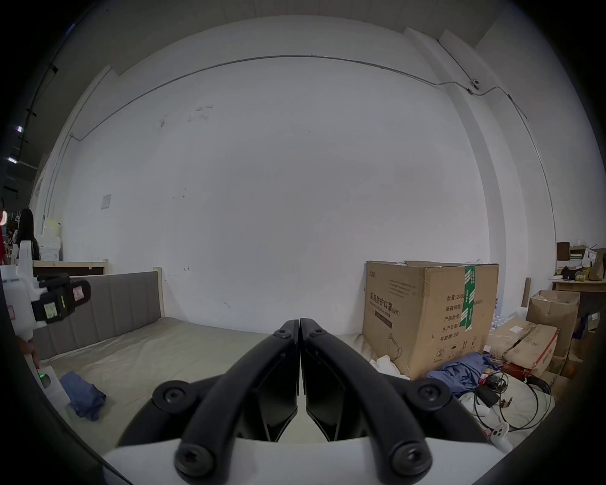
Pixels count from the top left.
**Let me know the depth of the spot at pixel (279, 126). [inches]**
roughly 47.3 inches

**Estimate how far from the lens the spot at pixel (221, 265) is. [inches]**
roughly 44.5 inches

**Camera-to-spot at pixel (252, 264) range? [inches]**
roughly 44.5 inches

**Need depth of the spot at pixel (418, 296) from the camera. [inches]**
roughly 21.2 inches

